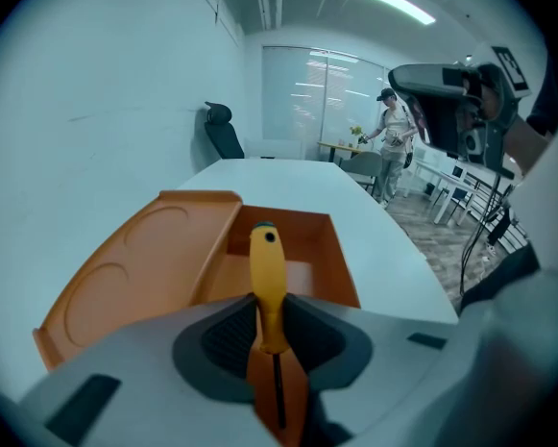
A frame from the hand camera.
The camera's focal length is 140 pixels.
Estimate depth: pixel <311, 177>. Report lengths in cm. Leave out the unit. 48.1
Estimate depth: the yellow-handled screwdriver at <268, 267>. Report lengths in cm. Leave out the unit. 10.0
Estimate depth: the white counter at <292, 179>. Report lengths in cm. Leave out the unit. 45.7
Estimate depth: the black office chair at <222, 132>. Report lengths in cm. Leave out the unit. 95.4
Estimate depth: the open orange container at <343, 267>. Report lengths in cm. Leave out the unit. 12.8
